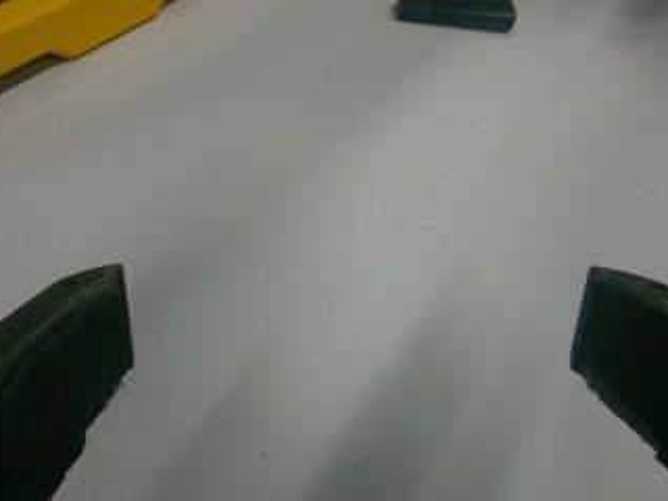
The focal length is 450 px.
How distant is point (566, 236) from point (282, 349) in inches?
4.66

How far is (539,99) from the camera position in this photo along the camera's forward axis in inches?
8.82

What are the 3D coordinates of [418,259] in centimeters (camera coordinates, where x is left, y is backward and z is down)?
(-3.0, -16.5, 0.3)

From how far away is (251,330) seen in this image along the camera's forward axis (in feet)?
0.468

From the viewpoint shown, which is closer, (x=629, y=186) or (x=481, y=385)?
(x=481, y=385)

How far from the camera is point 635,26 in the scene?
271 mm

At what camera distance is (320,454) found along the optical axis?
126 mm

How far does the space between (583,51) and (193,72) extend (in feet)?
0.677

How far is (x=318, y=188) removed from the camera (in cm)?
17.7

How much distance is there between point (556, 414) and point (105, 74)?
219mm

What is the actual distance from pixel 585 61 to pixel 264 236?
20.3 cm

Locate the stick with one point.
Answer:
(456, 13)

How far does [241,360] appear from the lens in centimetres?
13.7

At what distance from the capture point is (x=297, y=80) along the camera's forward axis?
0.209 meters

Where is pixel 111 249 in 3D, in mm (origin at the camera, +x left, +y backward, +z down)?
(76, -150, 0)

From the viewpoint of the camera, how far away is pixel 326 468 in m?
0.125

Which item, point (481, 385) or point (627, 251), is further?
point (627, 251)

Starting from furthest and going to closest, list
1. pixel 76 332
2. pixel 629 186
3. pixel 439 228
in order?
1. pixel 629 186
2. pixel 439 228
3. pixel 76 332
